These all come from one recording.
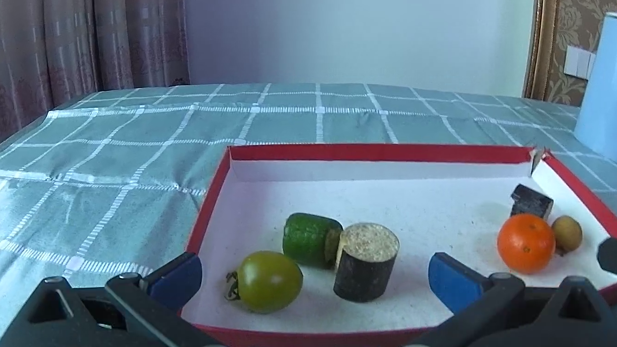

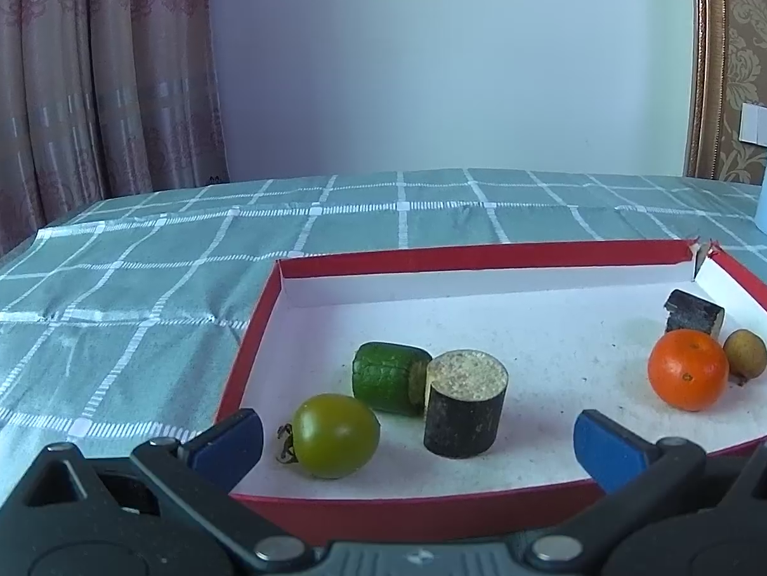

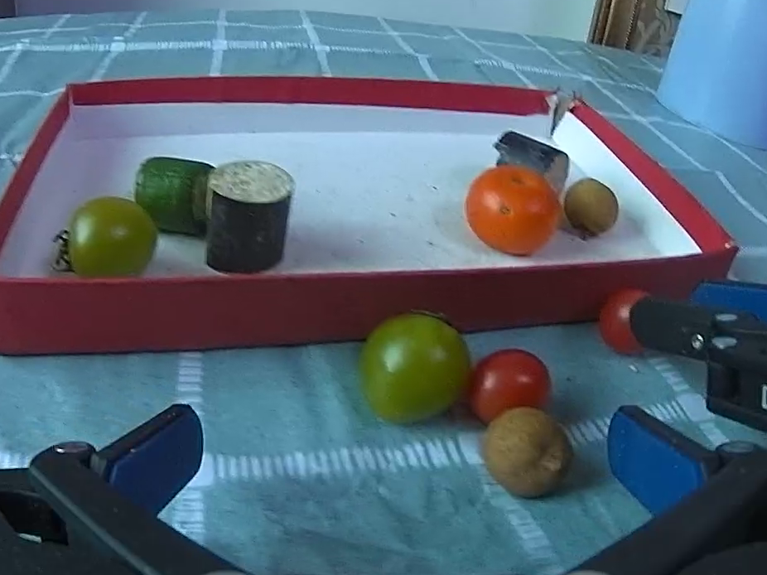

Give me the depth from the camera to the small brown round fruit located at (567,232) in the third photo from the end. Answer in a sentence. It's 0.213 meters away.
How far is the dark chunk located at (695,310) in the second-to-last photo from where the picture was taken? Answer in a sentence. The camera is 0.239 meters from the dark chunk located at (695,310) in the second-to-last photo.
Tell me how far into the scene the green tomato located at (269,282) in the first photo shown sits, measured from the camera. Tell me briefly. Roughly 0.169 meters from the viewpoint.
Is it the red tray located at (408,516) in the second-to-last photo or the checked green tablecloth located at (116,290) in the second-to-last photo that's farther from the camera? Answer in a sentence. The more distant is the checked green tablecloth.
